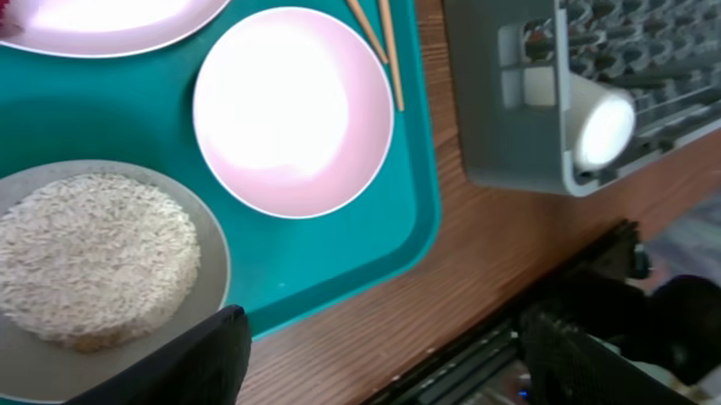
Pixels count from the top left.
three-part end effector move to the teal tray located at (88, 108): Left 16.4 cm; up 1.7 cm; forward 13.9 cm
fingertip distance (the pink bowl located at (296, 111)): 20.0 cm
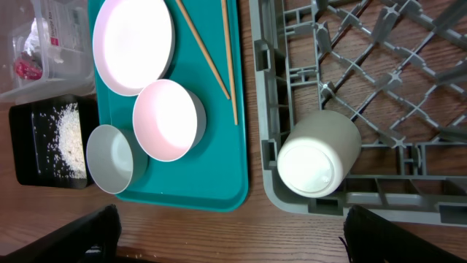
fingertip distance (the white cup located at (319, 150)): 12.5 cm
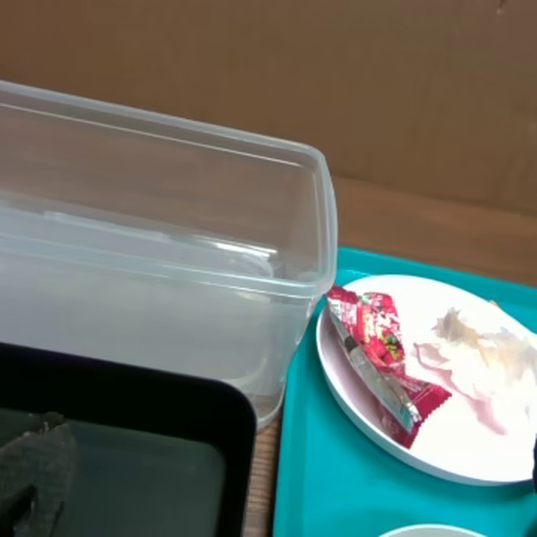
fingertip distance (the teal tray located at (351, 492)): 19.0 cm
